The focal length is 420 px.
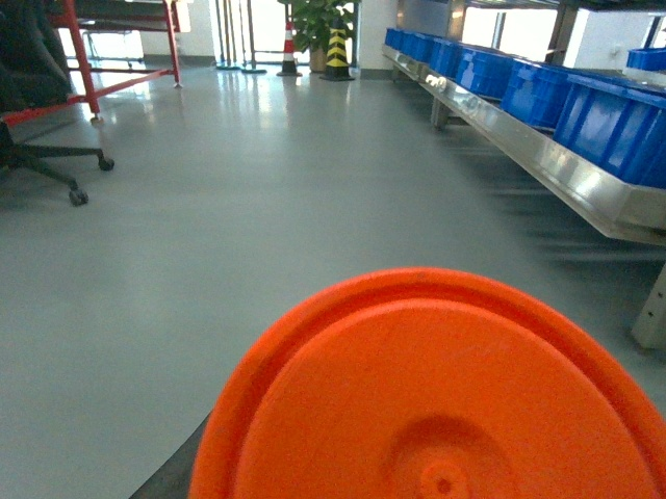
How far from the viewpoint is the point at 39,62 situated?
1.409 m

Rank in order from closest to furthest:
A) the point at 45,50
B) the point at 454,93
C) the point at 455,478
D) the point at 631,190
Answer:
the point at 455,478
the point at 631,190
the point at 45,50
the point at 454,93

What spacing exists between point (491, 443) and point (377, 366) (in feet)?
0.081

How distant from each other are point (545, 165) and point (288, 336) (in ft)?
3.705

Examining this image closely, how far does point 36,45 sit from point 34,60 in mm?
50

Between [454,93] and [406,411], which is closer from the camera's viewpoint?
[406,411]

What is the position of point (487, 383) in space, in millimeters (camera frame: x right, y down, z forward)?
(27, 23, 77)

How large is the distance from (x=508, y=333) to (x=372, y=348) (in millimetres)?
25

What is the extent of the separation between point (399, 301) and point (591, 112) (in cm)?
107.7

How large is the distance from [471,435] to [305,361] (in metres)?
0.034

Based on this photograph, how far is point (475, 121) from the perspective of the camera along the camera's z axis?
1.536 meters

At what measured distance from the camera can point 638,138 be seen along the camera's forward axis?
2.623 ft

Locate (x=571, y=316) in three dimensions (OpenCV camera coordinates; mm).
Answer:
(574, 145, 1034)

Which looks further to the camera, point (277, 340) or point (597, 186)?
point (597, 186)

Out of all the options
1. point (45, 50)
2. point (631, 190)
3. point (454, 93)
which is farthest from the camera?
point (454, 93)

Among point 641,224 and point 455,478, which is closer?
point 455,478

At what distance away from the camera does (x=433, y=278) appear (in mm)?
81

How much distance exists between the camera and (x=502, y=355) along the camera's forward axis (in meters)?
0.077

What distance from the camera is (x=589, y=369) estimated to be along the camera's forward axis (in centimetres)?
7.6

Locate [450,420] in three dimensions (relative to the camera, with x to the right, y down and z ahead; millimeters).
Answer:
(20, 30, 77)

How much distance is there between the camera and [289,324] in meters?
0.082

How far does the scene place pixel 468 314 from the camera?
77 millimetres

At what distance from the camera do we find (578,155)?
3.029 ft
